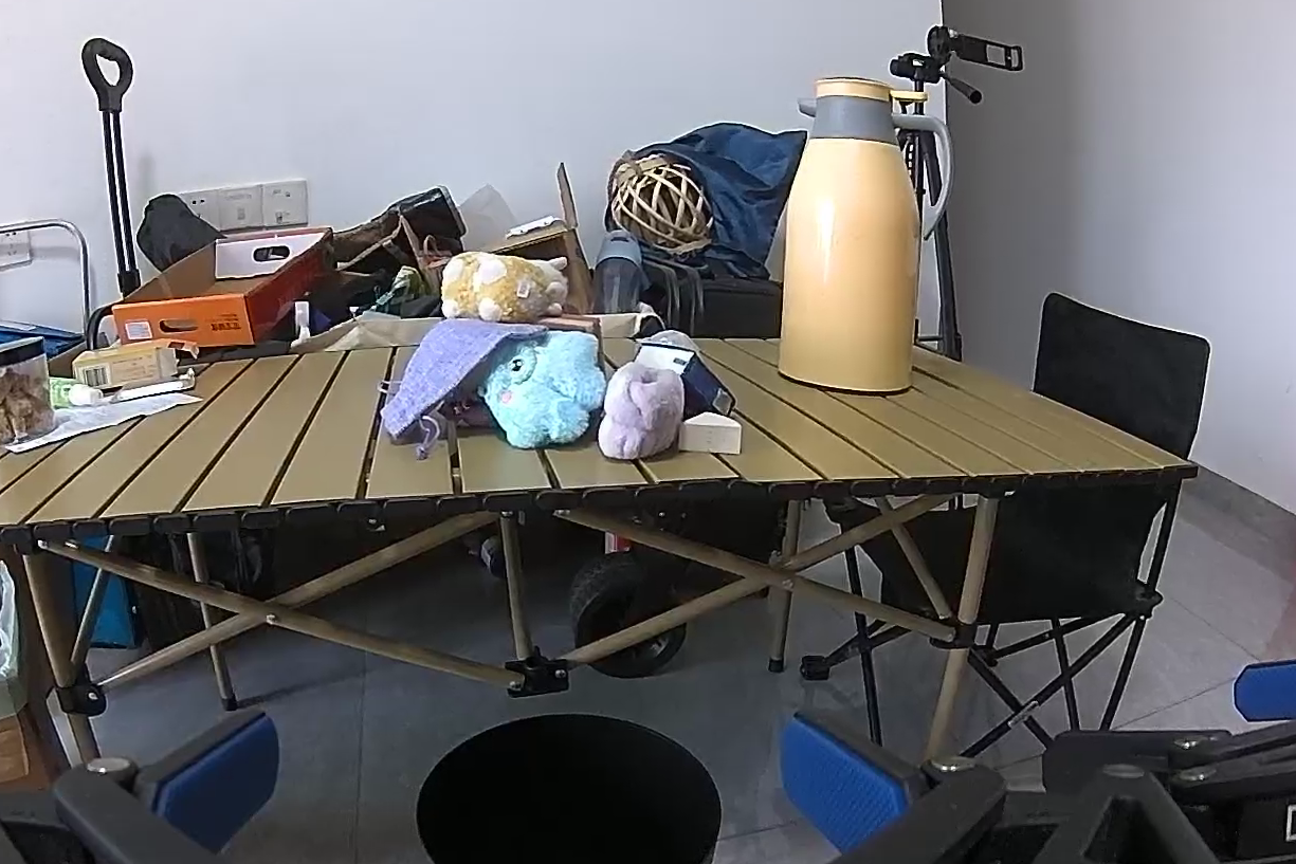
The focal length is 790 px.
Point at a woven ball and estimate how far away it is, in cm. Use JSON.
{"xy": [656, 200], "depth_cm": 132.8}
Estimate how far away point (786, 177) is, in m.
1.29
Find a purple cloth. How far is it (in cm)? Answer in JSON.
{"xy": [457, 343], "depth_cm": 57.1}
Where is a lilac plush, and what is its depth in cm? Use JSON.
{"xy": [644, 400], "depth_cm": 50.3}
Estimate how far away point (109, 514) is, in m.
0.46
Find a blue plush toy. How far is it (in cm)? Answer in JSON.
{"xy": [545, 386], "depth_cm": 54.9}
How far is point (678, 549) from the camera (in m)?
0.58
